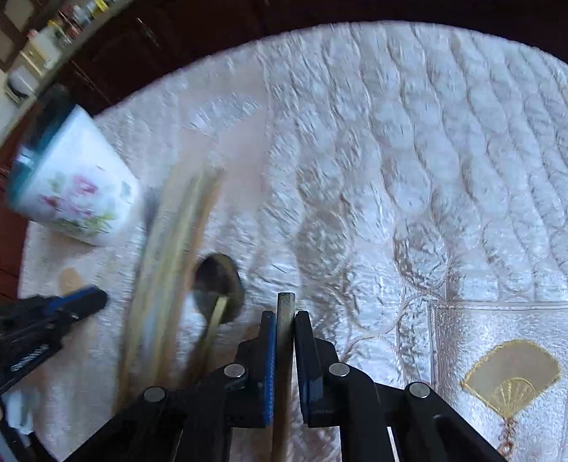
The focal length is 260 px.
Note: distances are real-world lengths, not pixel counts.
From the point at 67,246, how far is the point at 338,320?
323 millimetres

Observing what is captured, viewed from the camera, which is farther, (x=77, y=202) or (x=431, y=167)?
(x=77, y=202)

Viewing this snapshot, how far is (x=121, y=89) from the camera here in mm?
806

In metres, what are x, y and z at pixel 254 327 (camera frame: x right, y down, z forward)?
(-0.016, 0.052, 0.133)

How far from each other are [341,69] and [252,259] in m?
0.163

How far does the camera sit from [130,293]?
0.566 feet

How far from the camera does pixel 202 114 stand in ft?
0.724

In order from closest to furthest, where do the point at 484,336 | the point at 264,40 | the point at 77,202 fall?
the point at 484,336 < the point at 77,202 < the point at 264,40

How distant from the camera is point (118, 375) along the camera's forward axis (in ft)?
0.463

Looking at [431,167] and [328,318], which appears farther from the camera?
[431,167]

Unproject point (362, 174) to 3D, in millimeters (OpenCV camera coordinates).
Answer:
(50, -37, 157)

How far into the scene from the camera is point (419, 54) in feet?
0.505

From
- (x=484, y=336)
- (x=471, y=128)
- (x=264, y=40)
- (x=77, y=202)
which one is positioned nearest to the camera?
(x=484, y=336)

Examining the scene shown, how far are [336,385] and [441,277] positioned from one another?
0.269ft

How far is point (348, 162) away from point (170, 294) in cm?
14.7

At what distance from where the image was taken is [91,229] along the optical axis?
19.7cm

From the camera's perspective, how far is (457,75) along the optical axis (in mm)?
145

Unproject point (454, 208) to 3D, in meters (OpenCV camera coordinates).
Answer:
(0.100, -0.015, 0.129)

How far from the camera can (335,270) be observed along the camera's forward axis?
0.134m

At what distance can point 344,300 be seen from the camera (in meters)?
0.125

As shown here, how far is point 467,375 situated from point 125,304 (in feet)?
0.751

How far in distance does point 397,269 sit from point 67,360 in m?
0.294
